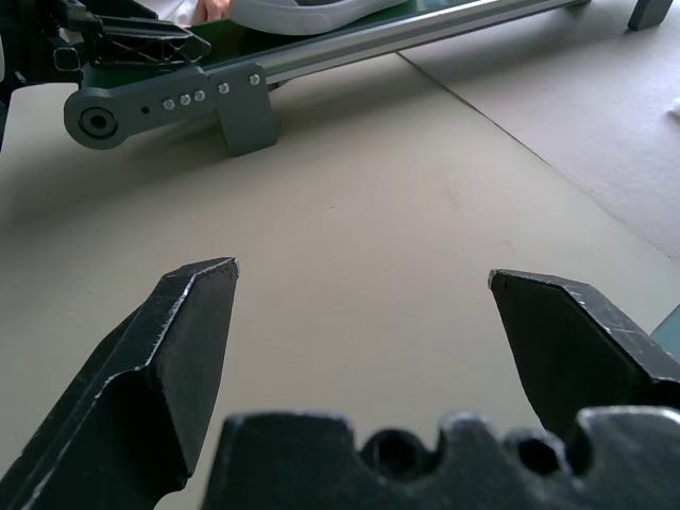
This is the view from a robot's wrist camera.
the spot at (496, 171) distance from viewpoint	12.7 inches
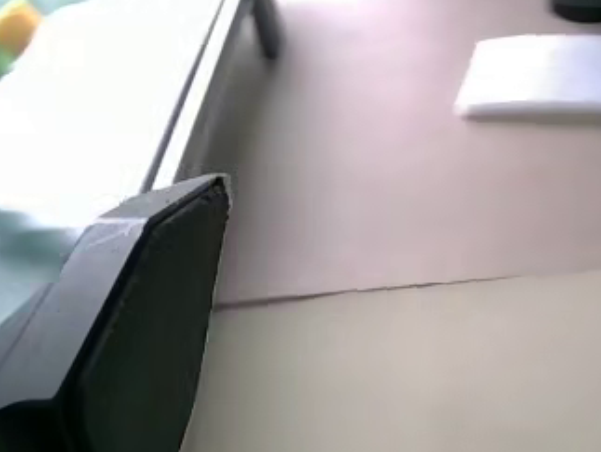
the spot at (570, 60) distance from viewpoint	15.3 inches
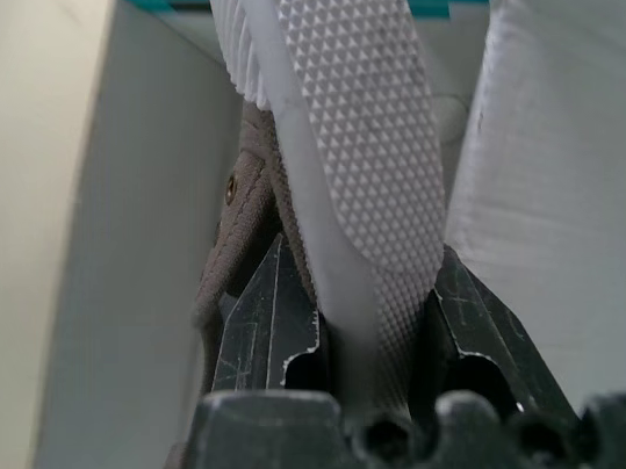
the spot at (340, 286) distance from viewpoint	2.5 inches
